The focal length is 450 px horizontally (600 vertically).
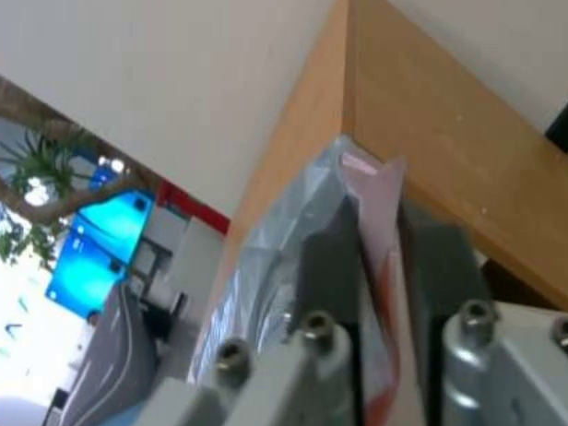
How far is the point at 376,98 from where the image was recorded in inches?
16.25

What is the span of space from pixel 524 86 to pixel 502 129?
0.511 feet

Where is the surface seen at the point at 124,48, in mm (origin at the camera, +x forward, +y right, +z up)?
(729, -244, 193)

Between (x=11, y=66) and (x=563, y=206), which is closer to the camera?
(x=563, y=206)

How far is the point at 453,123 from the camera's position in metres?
0.485

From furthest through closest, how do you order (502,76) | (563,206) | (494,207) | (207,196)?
1. (207,196)
2. (502,76)
3. (563,206)
4. (494,207)

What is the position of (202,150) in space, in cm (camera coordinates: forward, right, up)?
(79.9, -13.7, 8.1)

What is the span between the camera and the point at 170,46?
71.6cm

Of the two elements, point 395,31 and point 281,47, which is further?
point 281,47

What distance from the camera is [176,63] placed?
2.389 ft

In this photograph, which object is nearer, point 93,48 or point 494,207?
point 494,207

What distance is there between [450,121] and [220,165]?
0.437 m

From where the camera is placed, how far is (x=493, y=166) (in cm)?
48.2

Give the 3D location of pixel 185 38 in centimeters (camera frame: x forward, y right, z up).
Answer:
(70.8, -14.8, 20.2)

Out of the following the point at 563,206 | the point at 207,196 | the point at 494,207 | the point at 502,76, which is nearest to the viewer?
the point at 494,207

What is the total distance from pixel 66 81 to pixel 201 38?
0.774 feet

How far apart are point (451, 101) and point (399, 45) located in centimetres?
8.2

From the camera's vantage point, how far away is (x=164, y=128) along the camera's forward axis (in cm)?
78.9

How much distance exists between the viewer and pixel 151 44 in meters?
0.719

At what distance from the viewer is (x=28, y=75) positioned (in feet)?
2.543

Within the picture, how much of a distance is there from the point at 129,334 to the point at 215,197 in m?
5.852

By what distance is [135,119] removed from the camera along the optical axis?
0.787 meters

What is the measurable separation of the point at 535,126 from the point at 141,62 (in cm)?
65.1
